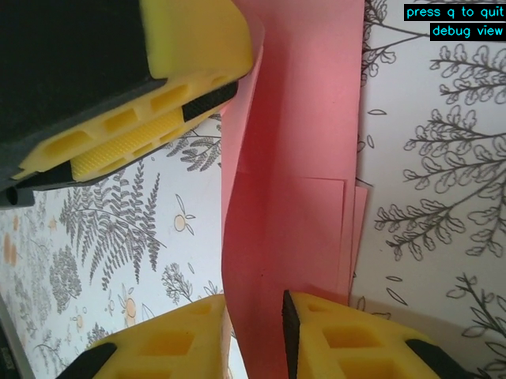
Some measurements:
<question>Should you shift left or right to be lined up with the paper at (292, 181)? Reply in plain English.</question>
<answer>Right, no doubt.</answer>
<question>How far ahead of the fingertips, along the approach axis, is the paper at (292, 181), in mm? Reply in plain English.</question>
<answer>The paper at (292, 181) is 21 millimetres ahead.</answer>
